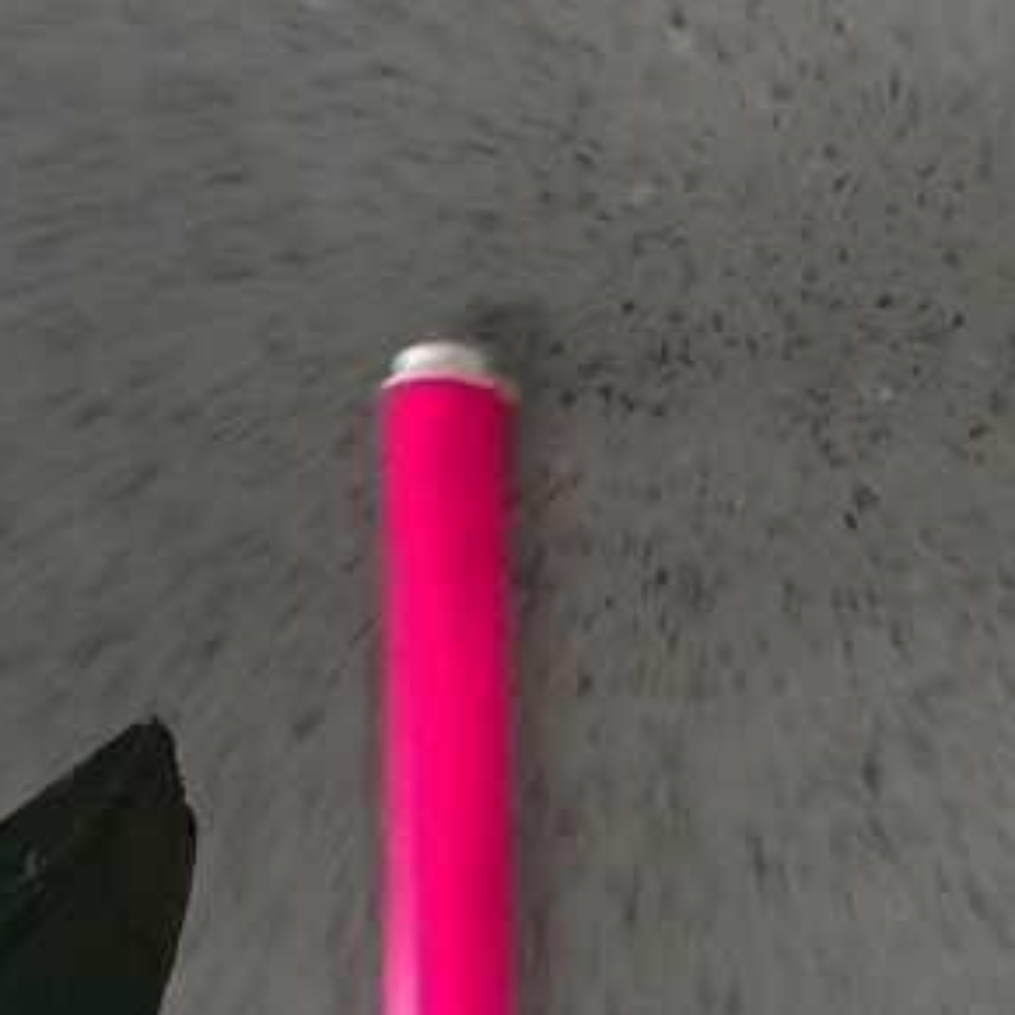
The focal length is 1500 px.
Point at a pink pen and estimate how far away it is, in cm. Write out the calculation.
Location: (446, 771)
Opposite edges: (379, 799), (509, 799)
Size in the image = 509 - 379 = 130 px
Real size: about 1.6 cm
Depth = focal length * real size / size in the image = 1500 * 1.6 / 130 = 18.5 cm
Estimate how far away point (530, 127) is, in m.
0.22
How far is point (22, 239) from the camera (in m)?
0.22
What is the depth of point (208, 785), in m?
0.20
